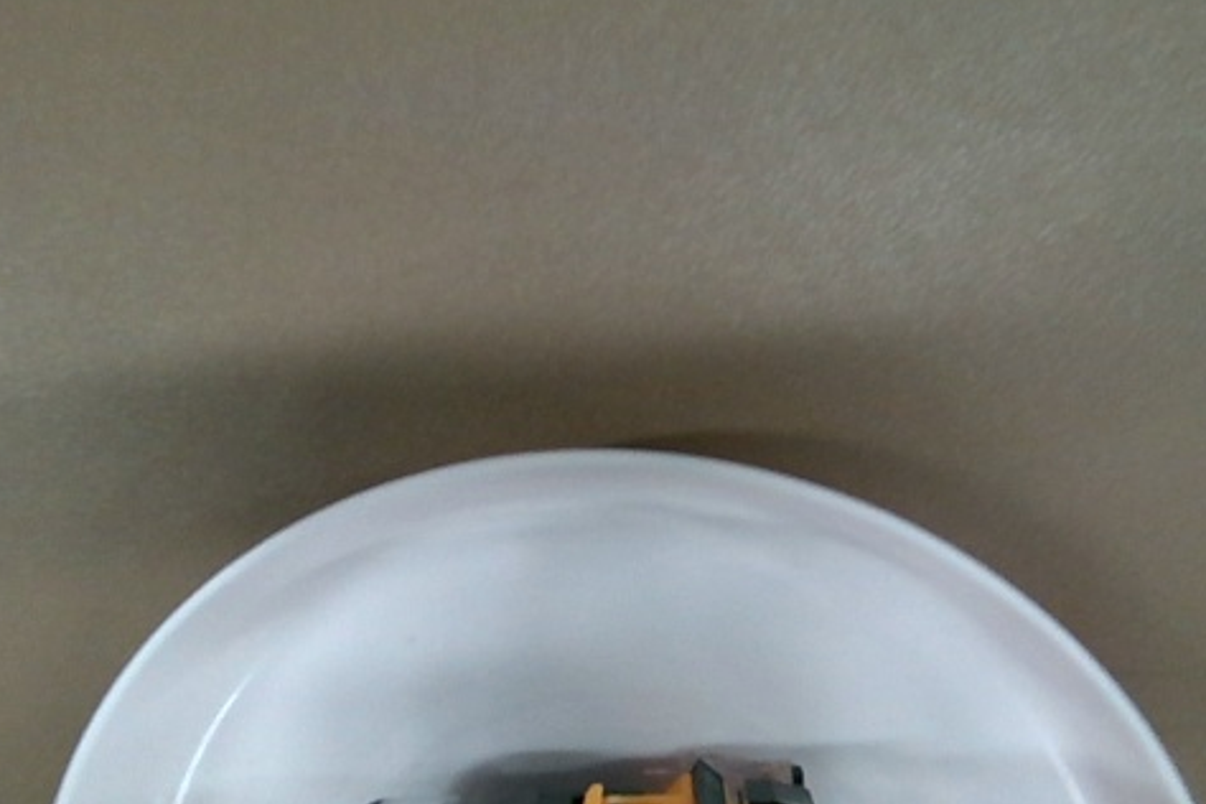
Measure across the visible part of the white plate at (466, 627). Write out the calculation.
Actual size: about 15.8 cm
Edge pixels: (81, 752), (1167, 759)
Size in the image = sqrt((1167 - 81)^2 + (759 - 752)^2) = 1086 px
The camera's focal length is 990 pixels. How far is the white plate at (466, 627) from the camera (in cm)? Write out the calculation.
Depth = focal length * actual size / size in the image = 990 * 15.8 / 1086 = 14.4 cm
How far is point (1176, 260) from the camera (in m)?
0.14
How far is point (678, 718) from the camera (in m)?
0.15
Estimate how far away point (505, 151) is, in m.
0.14
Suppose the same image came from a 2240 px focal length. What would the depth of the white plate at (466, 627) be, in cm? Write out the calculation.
Depth = focal length * actual size / size in the image = 2240 * 15.8 / 1086 = 32.6 cm
